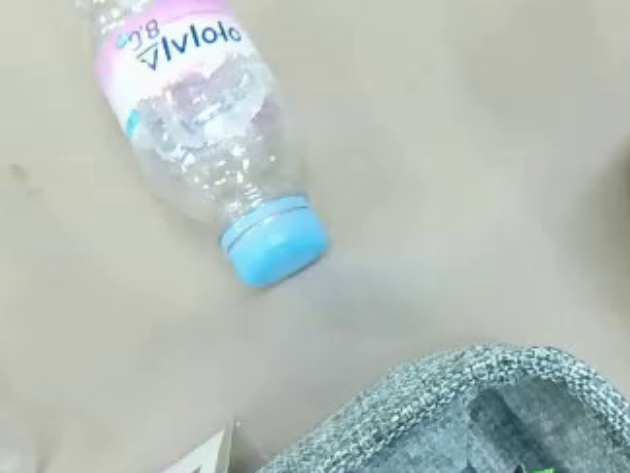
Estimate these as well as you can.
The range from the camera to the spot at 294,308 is 25.1cm.
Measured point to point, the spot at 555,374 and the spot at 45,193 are 20.7cm apart.
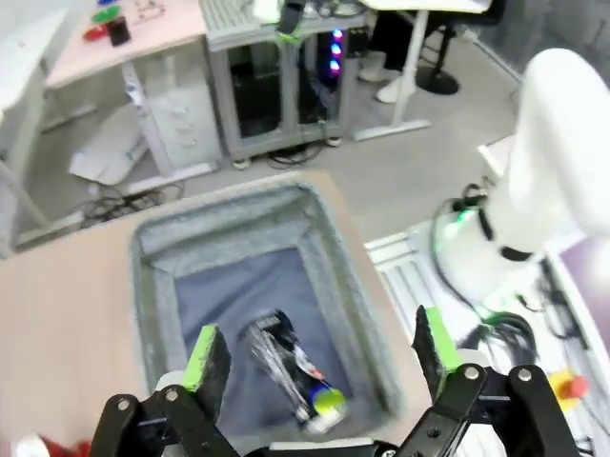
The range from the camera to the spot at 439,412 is 7.8cm.
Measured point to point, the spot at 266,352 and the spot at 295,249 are 15.0cm apart.
